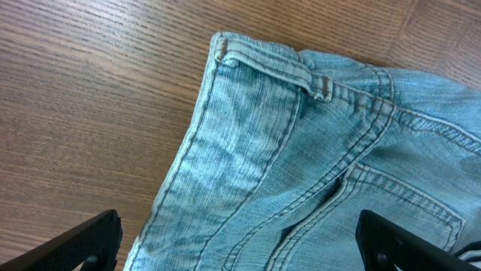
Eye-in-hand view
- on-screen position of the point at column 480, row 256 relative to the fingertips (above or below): below
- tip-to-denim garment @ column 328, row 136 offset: 5.0 cm to the right, 1.1 cm up, 5.4 cm forward
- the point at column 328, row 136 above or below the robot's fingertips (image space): above
